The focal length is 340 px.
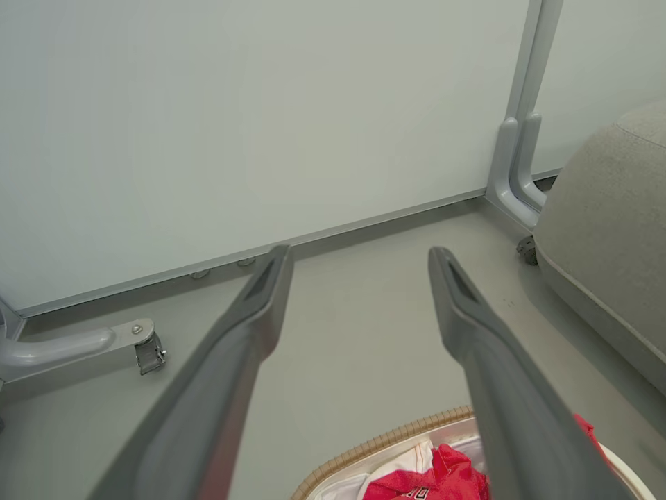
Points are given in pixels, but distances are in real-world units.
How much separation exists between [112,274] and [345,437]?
0.459 metres

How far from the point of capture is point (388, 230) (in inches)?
30.38

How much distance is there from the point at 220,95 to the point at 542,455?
521 millimetres

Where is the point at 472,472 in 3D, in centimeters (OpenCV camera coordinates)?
(13.6, 21.8, 32.6)

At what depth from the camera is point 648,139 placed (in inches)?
14.44

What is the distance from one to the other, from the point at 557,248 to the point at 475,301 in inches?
20.05

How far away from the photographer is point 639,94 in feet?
2.377

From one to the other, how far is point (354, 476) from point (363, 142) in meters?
0.479

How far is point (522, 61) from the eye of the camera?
0.586 meters

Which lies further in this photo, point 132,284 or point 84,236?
point 132,284

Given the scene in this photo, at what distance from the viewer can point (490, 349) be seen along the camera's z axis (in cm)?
7.0

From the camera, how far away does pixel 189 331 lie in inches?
24.01

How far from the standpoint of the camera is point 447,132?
0.623 metres

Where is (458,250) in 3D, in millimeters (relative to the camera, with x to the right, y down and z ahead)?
(266, 0, 705)

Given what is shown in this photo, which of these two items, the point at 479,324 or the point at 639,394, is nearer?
the point at 479,324

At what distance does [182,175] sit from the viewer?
520mm

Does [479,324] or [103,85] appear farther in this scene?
[103,85]

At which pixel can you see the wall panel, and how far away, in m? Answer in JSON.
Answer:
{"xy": [184, 139], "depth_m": 0.490}
